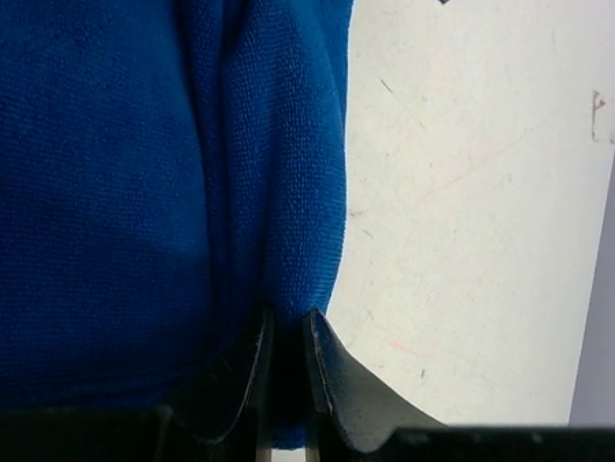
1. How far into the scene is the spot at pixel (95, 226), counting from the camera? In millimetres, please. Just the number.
125
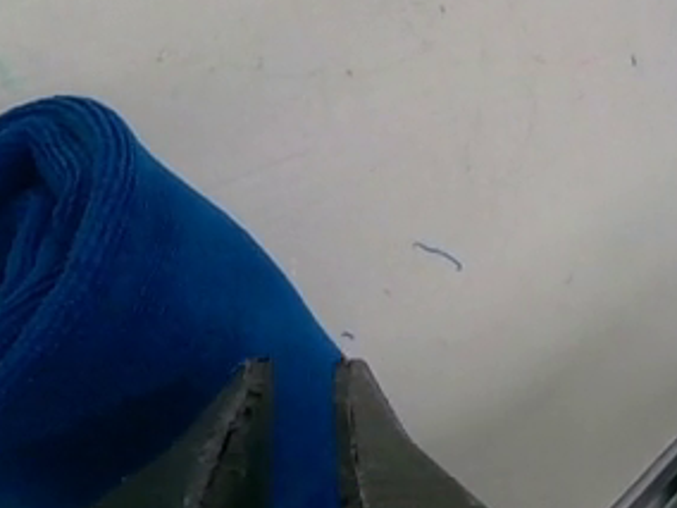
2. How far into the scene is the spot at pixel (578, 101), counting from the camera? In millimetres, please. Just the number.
344
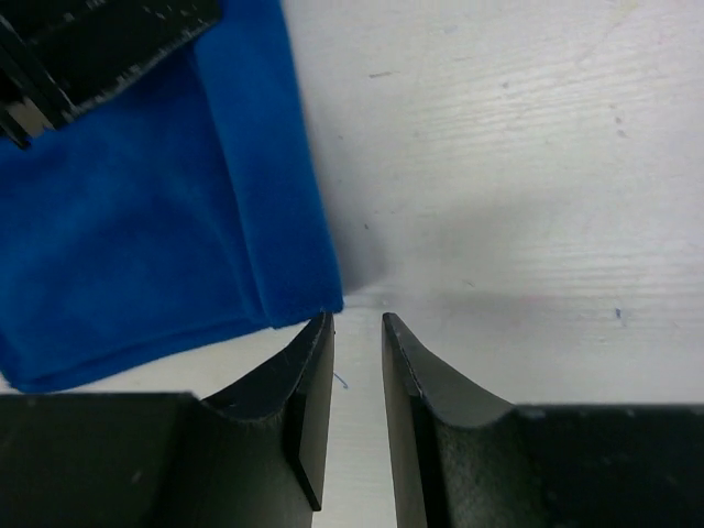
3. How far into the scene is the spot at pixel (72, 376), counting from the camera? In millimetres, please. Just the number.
264
